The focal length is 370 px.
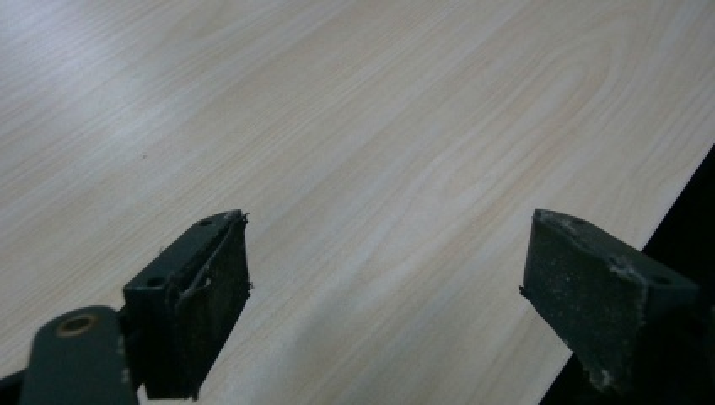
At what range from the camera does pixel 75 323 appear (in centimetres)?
6.0

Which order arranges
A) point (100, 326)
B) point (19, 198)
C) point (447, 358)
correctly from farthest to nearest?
1. point (19, 198)
2. point (447, 358)
3. point (100, 326)

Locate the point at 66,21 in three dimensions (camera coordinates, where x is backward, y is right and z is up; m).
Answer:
(-0.241, -0.193, 0.120)

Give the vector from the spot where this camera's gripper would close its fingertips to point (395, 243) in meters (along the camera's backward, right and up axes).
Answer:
(-0.021, 0.004, -0.009)

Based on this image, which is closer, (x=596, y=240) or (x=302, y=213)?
(x=596, y=240)

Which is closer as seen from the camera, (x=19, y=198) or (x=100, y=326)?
(x=100, y=326)

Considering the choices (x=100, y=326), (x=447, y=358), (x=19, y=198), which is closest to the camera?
(x=100, y=326)

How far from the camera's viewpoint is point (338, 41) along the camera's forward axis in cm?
19.8

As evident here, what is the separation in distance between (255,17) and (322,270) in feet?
0.56

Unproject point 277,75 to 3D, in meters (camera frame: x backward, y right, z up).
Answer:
(-0.189, -0.041, 0.066)

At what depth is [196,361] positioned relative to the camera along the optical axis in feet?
0.23

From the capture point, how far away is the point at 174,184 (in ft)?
0.52

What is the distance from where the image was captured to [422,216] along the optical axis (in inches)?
5.42

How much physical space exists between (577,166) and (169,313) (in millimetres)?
146

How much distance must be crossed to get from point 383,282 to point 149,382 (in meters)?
0.08

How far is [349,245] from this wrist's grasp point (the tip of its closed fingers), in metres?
0.03

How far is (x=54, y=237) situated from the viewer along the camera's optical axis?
0.15 m

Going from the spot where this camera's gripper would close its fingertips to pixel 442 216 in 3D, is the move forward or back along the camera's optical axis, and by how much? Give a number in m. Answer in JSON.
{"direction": "forward", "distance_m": 0.024}

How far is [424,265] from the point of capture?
0.419 feet

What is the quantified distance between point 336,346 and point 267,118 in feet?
0.36

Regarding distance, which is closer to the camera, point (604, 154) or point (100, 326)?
point (100, 326)

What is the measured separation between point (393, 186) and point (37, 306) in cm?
14.3

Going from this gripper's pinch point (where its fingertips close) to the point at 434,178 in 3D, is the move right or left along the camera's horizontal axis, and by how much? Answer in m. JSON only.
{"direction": "right", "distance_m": 0.021}

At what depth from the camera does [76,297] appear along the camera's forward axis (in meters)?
0.14

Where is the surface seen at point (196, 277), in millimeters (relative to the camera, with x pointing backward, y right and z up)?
(-70, -31, -15)

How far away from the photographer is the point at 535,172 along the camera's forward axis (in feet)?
0.47

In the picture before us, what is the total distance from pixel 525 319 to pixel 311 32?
17.9 cm
